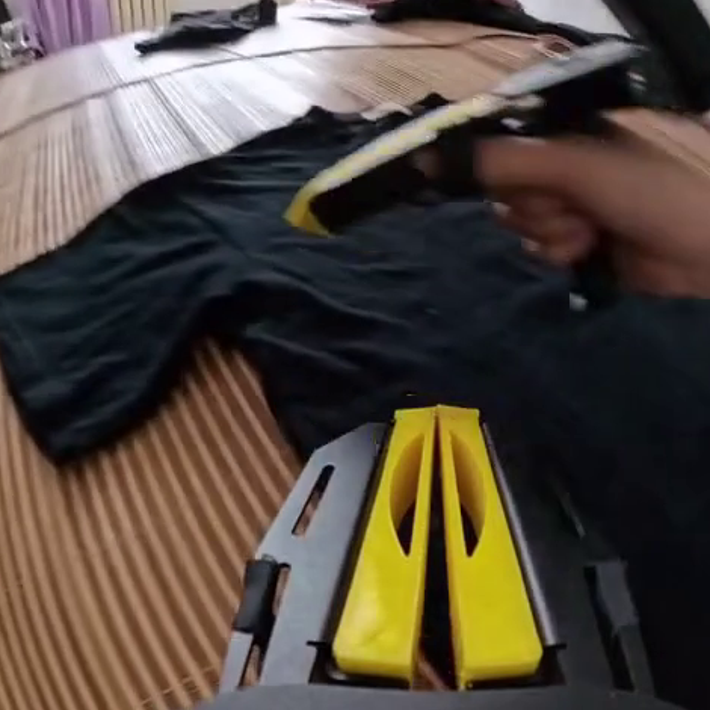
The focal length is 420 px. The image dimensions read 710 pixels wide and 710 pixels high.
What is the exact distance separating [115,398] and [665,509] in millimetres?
416

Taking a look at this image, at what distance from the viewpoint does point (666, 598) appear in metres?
0.20

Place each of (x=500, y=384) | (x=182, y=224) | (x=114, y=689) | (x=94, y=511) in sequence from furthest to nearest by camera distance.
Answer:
(x=182, y=224) > (x=500, y=384) > (x=94, y=511) > (x=114, y=689)

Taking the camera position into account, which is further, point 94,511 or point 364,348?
point 364,348

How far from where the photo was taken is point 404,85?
30.29 inches

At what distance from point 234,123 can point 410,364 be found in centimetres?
53.6

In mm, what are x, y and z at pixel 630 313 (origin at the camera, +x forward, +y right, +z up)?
(363, 269, 48)

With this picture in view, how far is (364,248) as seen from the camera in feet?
1.33

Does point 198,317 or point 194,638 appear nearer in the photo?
point 194,638

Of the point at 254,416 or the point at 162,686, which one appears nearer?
the point at 162,686

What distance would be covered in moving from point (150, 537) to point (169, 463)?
0.164ft

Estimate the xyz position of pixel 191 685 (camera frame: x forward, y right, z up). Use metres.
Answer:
(0.175, -0.096, -0.168)

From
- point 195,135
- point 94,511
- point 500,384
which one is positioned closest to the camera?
point 94,511

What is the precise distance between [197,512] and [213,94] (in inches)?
30.18

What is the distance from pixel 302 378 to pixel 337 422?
0.04m

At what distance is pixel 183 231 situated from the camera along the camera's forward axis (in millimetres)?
424

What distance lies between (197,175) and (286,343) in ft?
1.00

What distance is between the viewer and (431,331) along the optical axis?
340 mm

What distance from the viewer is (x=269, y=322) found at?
0.34m

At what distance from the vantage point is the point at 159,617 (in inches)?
7.84

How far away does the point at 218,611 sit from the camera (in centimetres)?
20.3

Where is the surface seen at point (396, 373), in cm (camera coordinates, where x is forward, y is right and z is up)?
(31.3, 3.0, -1.4)

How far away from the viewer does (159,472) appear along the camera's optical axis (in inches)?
10.12
